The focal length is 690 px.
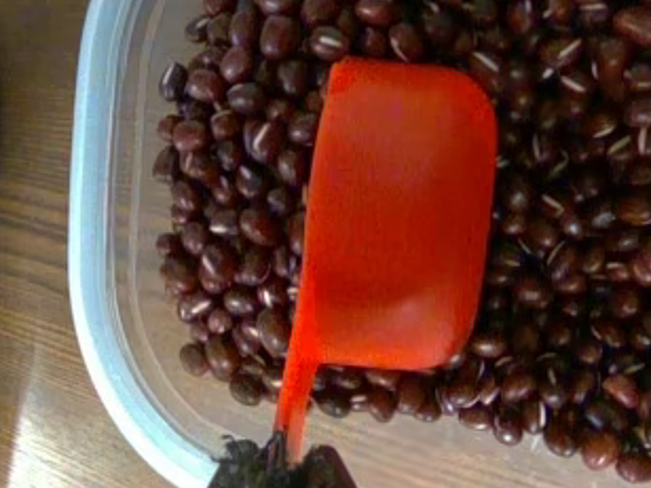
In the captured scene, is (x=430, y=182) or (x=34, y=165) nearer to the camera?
(x=430, y=182)

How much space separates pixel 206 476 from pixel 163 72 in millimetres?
77

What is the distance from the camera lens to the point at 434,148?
0.352 feet

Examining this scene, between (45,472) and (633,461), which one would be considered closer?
(633,461)

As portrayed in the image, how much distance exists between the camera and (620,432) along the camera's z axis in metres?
0.12

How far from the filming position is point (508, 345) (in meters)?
0.13

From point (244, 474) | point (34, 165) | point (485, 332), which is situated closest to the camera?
point (244, 474)

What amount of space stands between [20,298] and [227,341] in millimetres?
153

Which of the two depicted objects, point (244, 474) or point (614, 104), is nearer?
point (244, 474)

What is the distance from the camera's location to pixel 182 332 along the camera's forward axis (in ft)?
0.48

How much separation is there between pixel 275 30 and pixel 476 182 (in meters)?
0.05

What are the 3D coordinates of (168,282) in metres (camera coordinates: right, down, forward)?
(-0.033, 0.008, 0.141)

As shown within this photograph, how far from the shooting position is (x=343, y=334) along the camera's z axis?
0.11 meters

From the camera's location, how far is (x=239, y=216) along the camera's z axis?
0.446 ft

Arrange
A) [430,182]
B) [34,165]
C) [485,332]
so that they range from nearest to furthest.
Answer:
[430,182] → [485,332] → [34,165]

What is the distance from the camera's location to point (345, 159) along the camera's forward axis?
0.11 meters

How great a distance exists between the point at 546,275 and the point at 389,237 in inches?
1.38

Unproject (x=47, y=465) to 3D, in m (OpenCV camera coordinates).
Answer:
(-0.106, 0.085, 0.258)

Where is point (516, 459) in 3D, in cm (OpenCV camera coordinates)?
(4.6, 5.2, 17.0)

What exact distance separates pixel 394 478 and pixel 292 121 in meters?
0.11

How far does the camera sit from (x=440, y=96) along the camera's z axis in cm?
10.8

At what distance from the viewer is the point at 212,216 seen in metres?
0.14
